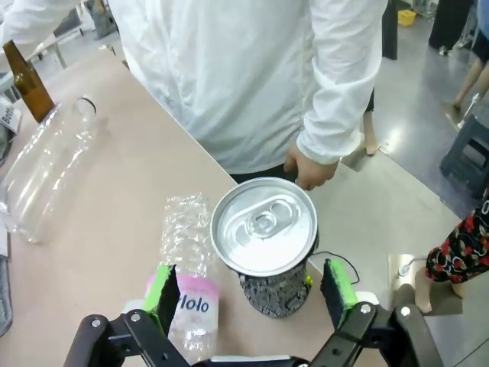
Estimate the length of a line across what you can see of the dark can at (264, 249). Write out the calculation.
Physical size ≈ 4.7 cm
Endpoints: (234, 271), (317, 214)
Size in pixels = √((317 - 234)² + (271 - 214)²) = 101 px
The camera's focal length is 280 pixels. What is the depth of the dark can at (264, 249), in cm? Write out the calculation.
Depth = focal length × physical size / size in pixels = 280 × 4.7 / 101 = 13.0 cm
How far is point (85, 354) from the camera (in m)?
0.066
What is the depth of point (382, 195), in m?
1.266
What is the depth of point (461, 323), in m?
0.811
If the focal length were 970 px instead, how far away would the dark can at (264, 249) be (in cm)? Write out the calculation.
Depth = focal length × physical size / size in pixels = 970 × 4.7 / 101 = 45.1 cm
